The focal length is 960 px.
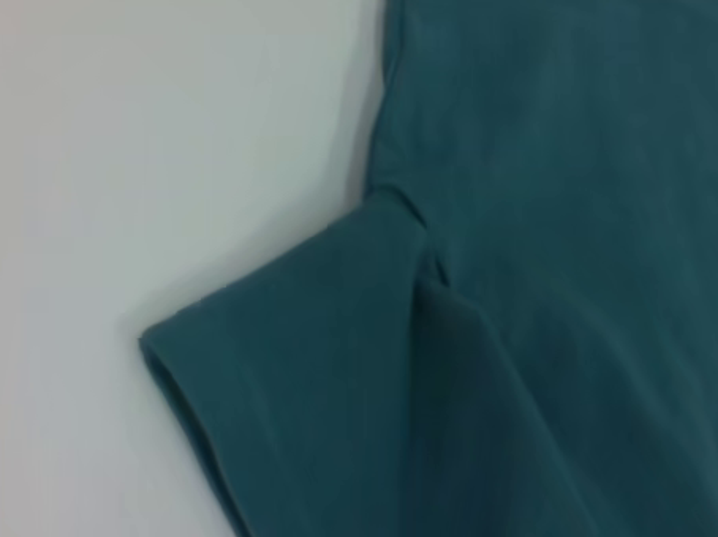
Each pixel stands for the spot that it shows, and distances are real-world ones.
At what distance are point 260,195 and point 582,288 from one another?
99 millimetres

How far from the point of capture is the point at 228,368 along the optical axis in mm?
203

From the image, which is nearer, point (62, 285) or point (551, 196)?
point (62, 285)

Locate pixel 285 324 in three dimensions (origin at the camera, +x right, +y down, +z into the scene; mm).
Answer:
(-17, 13, 217)

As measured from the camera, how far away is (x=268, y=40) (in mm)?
266

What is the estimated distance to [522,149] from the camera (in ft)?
0.97

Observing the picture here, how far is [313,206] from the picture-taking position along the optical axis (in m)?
0.24

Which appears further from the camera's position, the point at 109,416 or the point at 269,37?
the point at 269,37

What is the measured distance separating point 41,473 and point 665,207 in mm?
220

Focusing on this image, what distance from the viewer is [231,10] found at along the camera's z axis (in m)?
0.26

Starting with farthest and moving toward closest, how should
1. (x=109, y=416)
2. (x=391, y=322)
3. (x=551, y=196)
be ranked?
1. (x=551, y=196)
2. (x=391, y=322)
3. (x=109, y=416)

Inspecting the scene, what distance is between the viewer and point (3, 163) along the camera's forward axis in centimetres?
20.3

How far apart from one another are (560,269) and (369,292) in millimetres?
68

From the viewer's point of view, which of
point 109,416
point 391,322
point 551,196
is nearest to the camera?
point 109,416

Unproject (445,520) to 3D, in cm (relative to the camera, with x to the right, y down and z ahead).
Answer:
(1.9, 5.6, 21.2)

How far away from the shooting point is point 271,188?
23.9cm

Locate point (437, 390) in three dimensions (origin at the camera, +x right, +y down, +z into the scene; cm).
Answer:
(1.9, 2.9, 22.8)

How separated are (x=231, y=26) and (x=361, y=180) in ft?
0.18

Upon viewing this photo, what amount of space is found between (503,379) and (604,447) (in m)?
0.04

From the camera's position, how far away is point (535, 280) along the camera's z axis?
26.7 centimetres

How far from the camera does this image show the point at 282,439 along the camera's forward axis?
202 millimetres

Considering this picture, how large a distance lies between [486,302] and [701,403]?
0.07 m

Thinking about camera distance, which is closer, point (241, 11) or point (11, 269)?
point (11, 269)
